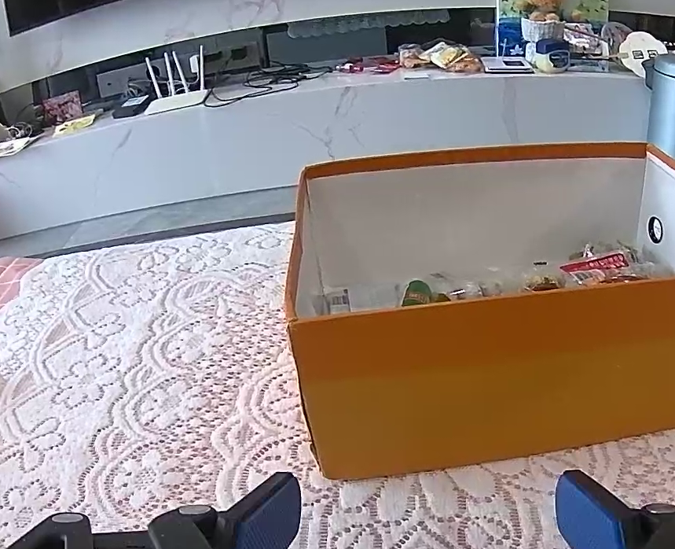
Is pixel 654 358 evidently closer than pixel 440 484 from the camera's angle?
Yes

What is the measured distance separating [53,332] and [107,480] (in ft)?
0.734

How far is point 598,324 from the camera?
27.2 cm

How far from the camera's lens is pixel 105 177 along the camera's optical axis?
1.793m

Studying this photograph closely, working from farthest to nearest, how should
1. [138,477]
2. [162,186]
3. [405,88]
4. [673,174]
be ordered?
[162,186]
[405,88]
[673,174]
[138,477]

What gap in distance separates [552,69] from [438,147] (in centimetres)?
43.1

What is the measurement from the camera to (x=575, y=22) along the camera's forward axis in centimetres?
171.4

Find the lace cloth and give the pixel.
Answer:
[135,361]

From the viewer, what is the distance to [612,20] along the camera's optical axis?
68.74 inches

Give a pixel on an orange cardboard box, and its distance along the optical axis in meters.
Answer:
(536, 385), 0.291 meters

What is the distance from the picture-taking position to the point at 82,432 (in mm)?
396

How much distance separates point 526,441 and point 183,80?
5.901 feet

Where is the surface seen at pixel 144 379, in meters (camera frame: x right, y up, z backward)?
(-0.154, -0.078, -0.441)

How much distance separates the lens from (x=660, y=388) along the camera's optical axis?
297 millimetres

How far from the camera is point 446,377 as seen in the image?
0.287 meters

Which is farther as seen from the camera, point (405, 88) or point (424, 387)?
point (405, 88)

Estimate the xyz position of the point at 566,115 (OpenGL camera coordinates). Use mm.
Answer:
(682, 505, -1665)

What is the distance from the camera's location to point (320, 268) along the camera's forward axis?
48.8 centimetres

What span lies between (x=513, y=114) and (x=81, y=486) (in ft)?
5.330
